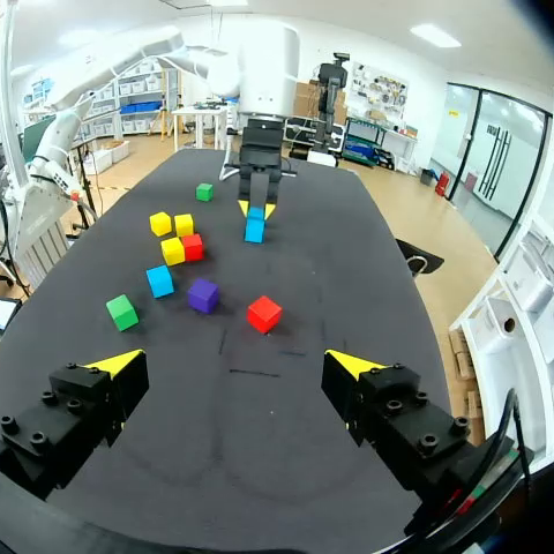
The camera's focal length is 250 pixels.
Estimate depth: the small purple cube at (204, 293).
The small purple cube at (204, 293) sits about 304 mm away.

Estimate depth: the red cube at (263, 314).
The red cube at (263, 314) sits about 290 mm away.

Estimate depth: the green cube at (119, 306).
The green cube at (119, 306) sits about 275 mm away.

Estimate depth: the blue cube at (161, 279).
The blue cube at (161, 279) sits about 318 mm away.

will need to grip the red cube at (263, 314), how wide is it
Maybe 38 mm.

